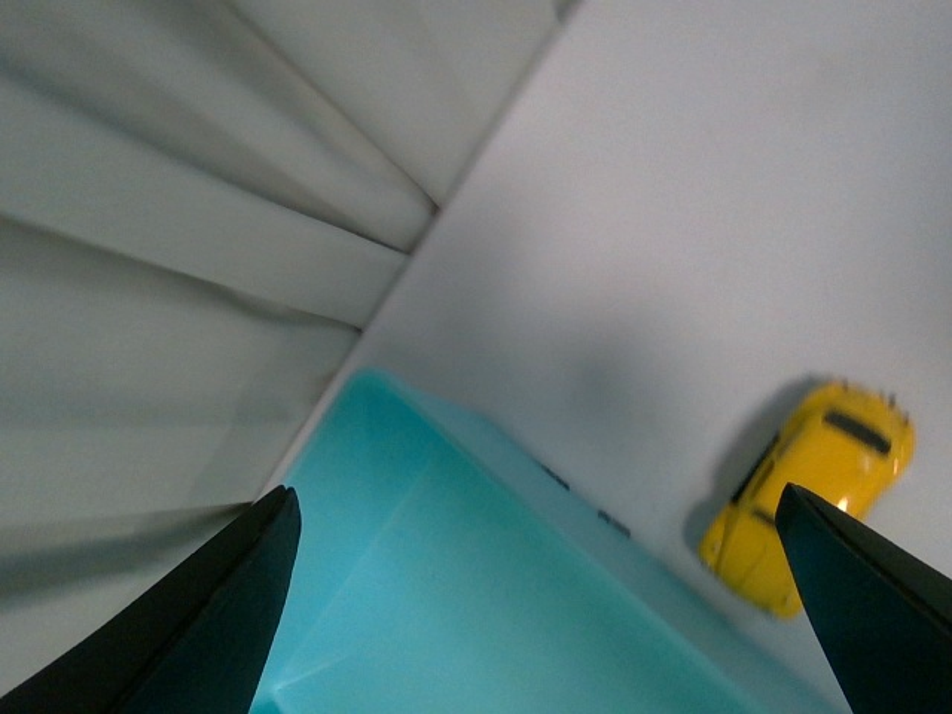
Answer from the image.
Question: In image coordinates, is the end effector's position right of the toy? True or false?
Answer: False

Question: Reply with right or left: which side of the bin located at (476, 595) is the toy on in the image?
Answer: right

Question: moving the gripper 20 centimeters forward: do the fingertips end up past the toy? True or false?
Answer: True

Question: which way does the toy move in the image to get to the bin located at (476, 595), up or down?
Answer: down

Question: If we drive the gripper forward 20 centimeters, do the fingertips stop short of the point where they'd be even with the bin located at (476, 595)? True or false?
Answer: False

